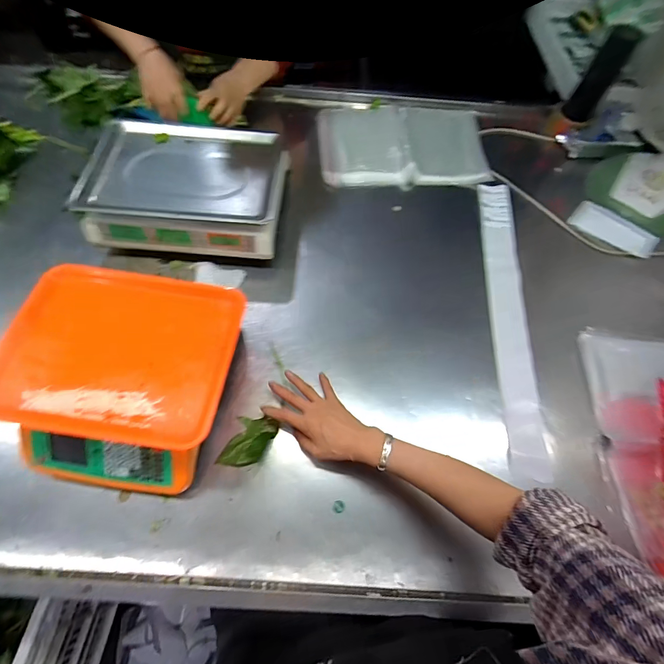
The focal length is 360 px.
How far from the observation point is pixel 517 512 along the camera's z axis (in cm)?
35.4

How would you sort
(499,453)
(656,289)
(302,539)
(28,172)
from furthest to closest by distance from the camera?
1. (28,172)
2. (656,289)
3. (499,453)
4. (302,539)

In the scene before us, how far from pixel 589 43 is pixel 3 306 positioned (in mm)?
1363

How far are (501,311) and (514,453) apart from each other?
23.9 cm

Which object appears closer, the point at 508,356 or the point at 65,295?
the point at 65,295

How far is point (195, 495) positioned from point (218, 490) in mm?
35

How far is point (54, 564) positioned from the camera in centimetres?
45.5

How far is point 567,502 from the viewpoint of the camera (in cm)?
35.2

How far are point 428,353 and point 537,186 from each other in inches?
21.85

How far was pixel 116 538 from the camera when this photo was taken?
47.4 cm

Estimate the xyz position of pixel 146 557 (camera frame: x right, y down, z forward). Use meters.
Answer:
(-0.241, 0.293, 0.463)

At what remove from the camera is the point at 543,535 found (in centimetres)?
33.6

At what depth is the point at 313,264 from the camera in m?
0.69

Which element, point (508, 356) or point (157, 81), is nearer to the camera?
point (508, 356)

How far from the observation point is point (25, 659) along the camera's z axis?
0.55 meters

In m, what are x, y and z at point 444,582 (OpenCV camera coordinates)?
(0.147, 0.327, 0.465)

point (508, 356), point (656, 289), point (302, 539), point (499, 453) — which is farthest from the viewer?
point (656, 289)

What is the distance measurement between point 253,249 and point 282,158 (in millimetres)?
191

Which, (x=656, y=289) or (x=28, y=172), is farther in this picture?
(x=28, y=172)

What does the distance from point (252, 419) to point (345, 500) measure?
18.5 centimetres

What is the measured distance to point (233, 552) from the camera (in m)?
0.47

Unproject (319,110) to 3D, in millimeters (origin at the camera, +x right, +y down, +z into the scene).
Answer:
(-30, -528, 849)

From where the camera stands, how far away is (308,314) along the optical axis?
0.64m
